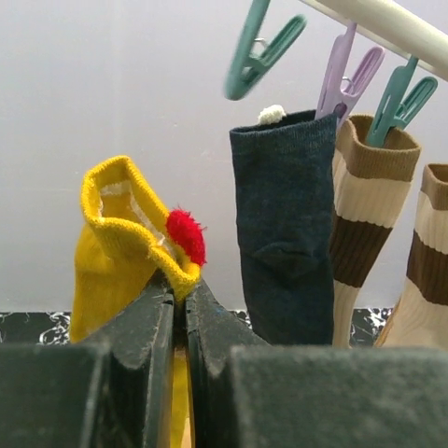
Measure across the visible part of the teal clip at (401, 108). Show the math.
True span ≈ 2.6 cm
Opposite edges: (383, 94), (413, 117)
Span in pixels = sqrt((413 - 383)^2 + (117 - 94)^2) = 38 px
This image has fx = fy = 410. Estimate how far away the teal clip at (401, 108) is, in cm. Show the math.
Distance from the camera = focal length * true span / span in pixels = 410 * 2.6 / 38 = 28.1 cm
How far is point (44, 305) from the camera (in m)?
0.696
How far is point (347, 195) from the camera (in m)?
0.293
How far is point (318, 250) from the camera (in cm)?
29.5
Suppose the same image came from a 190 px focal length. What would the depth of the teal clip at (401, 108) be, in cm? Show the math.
Distance from the camera = focal length * true span / span in pixels = 190 * 2.6 / 38 = 13.0 cm
